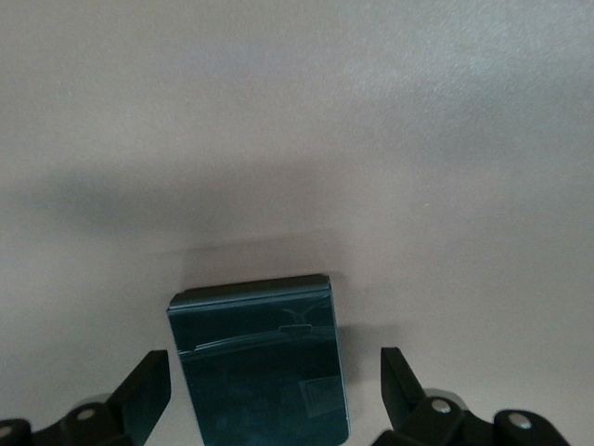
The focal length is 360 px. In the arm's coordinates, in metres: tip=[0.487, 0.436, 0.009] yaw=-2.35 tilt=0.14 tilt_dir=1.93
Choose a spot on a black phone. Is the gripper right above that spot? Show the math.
Black phone: at (260, 362)
Spot straight below the gripper: (275, 355)
Offset right in the image ≈ -0.005 m
Offset up in the image ≈ 0.004 m
Image right, in the arm's axes = (cos(yaw), sin(yaw)) = (cos(-2.35), sin(-2.35)) = (-0.703, -0.711)
Image up, in the arm's axes = (-sin(yaw), cos(yaw)) = (0.711, -0.703)
Move = offset right × image right + offset up × image up = -0.005 × (-0.703, -0.711) + 0.004 × (0.711, -0.703) = (0.006, 0.001) m
Goal = tip + move = (0.487, 0.436) + (0.006, 0.001) = (0.493, 0.437) m
Length of the move = √(0.006² + 0.001²) = 0.006 m
Lined up (within 0.02 m)? 0.006 < 0.02, so yes
